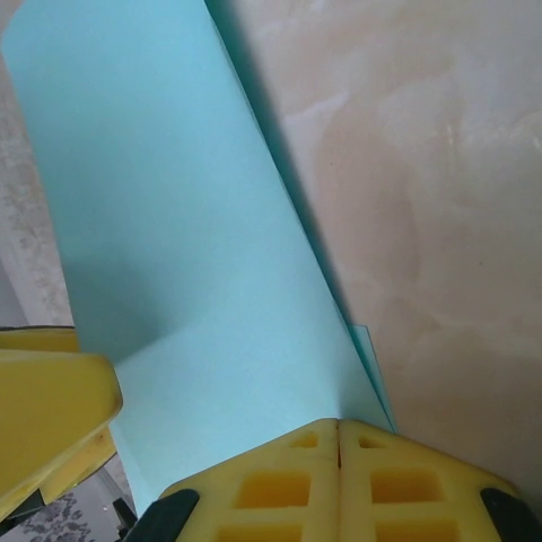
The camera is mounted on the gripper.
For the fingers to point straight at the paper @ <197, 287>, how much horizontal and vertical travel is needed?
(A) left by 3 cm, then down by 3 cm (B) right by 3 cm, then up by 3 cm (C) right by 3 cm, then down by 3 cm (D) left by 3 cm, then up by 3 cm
(D) left by 3 cm, then up by 3 cm
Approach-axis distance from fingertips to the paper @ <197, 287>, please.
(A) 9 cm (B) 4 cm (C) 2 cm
(C) 2 cm
